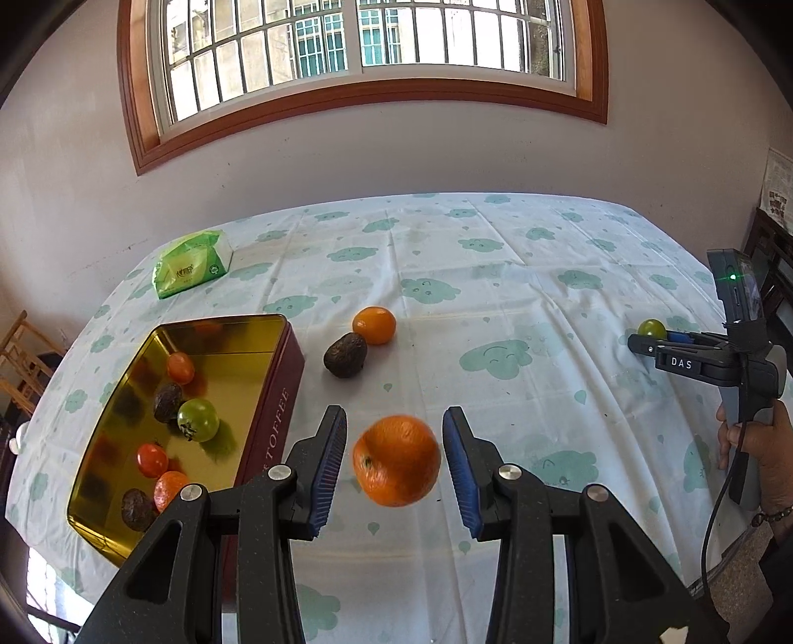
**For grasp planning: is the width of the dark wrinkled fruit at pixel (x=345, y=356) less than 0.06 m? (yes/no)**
yes

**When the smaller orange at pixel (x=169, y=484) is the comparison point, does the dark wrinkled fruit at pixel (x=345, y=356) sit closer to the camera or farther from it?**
farther

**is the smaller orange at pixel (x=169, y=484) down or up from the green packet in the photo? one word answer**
down

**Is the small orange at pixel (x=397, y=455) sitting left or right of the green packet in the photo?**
right

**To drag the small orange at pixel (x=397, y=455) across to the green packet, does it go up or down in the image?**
up

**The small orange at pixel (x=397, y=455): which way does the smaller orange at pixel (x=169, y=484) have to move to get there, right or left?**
right

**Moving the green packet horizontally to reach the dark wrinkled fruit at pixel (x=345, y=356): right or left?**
right

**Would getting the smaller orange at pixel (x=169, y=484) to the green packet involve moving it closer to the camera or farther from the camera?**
farther

